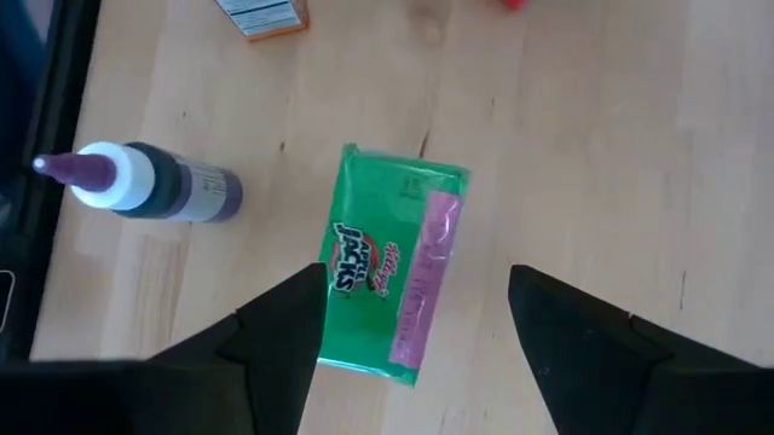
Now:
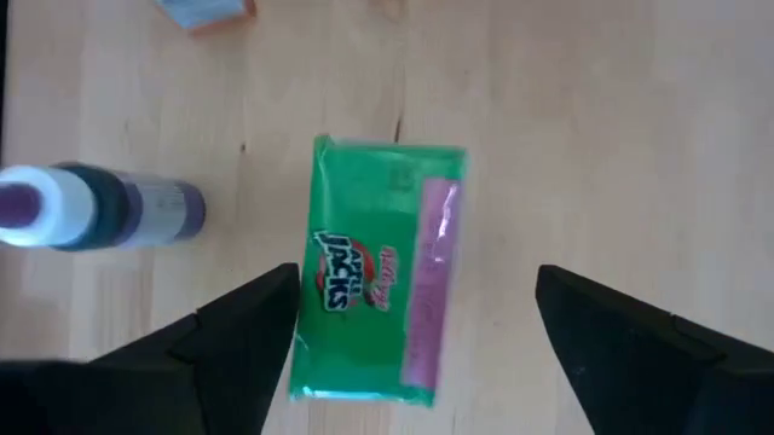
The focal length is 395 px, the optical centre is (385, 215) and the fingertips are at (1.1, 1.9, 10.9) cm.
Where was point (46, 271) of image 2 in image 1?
[100, 231]
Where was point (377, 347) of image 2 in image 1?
[373, 326]
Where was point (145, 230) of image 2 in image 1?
[191, 207]
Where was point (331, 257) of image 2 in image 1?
[344, 246]
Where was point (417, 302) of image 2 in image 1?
[411, 293]
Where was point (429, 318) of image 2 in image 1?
[420, 308]
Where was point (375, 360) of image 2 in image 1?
[369, 337]
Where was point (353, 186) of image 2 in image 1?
[371, 189]
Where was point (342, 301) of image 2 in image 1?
[348, 283]
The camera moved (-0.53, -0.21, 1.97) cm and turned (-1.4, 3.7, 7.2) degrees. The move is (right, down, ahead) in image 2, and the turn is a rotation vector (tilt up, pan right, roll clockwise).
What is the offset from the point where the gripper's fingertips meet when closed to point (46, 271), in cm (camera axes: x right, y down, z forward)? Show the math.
Match in image 1: (100, 231)
Lens distortion: small
Corrected for the turn = (100, 231) rotated by (1.4, -3.7, -7.2) degrees = (64, 261)
Parallax in x = 64 - 46 = 18 px
Pixels from centre = 64 - 385 = -321 px
Depth = (focal length * move right - pixels from centre * move ahead) / parallax = (395 * (-0.53) - (-321) * 1.97) / 18 = (-209.35 - (-632.37)) / 18 = 423.02 / 18 = 23.5 cm
Right of the camera ~ -20.5 cm
Down from the camera ~ 3.3 cm
From the fingertips = (right, down, depth) - fingertips = (-20.5, 3.3, 23.5) - (1.1, 1.9, 10.9) = (-21.6, 1.4, 12.6) cm
Would the fingertips close on that exact spot? no
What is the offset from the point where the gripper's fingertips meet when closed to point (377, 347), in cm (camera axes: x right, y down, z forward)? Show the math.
Match in image 1: (373, 326)
Lens distortion: small
Corrected for the turn = (373, 326) rotated by (1.4, -3.7, -7.2) degrees = (361, 318)
Parallax in y = 318 - 347 = -29 px
Pixels from centre = 318 - 215 = 103 px
Depth = (focal length * move down - pixels from centre * move ahead) / parallax = (395 * (-0.21) - 103 * 1.97) / (-29) = (-82.95 - 202.91) / (-29) = -285.86 / (-29) = 9.9 cm
Right of the camera = (x - centre x) * depth / focal length = (377 - 385) * 9.9 / 395 = -0.2 cm
Down from the camera = (y - centre y) * depth / focal length = (347 - 215) * 9.9 / 395 = 3.3 cm
From the fingertips = (right, down, depth) - fingertips = (-0.2, 3.3, 9.9) - (1.1, 1.9, 10.9) = (-1.3, 1.4, -1.0) cm
Would the fingertips close on that exact spot? yes
